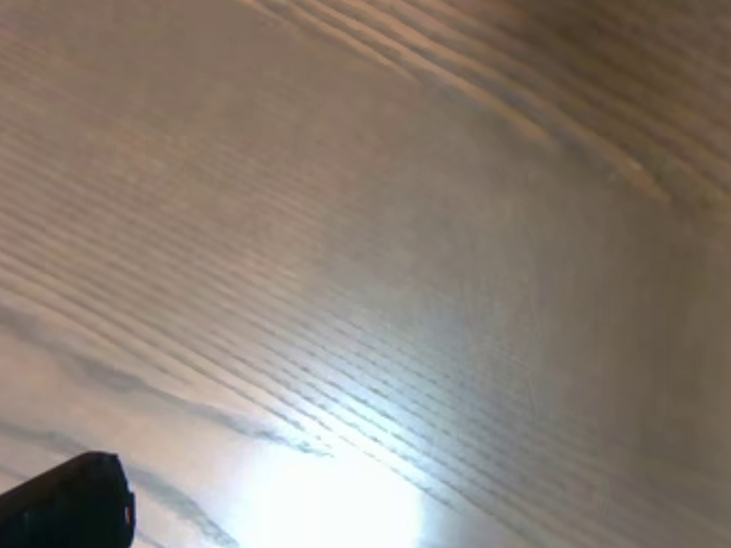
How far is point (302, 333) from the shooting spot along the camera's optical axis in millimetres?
354

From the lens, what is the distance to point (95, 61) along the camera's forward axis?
365mm

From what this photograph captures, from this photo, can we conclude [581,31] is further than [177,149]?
No

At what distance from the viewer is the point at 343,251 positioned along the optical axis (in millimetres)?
350

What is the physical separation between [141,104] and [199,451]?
174 millimetres

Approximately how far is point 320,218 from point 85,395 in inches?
5.77

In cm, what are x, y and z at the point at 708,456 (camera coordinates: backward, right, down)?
(-32.7, 16.8, 9.0)

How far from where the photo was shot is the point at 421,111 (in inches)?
13.46

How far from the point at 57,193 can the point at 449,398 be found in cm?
22.0

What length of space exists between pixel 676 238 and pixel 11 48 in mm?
343

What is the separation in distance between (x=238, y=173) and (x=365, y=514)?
0.589 ft

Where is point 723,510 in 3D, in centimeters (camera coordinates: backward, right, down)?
(-32.6, 17.6, 11.7)

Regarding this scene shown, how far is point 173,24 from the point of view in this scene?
0.359 m

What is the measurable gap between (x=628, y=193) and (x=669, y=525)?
0.165m

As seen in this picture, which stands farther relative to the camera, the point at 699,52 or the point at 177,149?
the point at 177,149

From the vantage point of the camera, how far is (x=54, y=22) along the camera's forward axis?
1.206ft

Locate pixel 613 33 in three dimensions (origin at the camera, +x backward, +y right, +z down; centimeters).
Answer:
(-32.7, 12.2, -11.8)

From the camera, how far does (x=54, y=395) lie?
1.226 ft

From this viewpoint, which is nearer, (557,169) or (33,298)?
(557,169)

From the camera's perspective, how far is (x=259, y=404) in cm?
35.8

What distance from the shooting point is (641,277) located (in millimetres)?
328
